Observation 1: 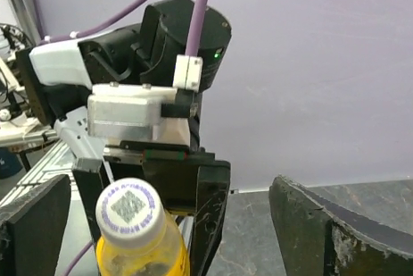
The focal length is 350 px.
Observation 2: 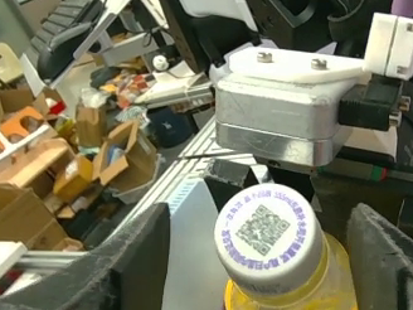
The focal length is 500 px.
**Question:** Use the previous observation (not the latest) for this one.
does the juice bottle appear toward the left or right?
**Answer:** left

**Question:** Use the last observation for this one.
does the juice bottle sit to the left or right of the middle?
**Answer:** right

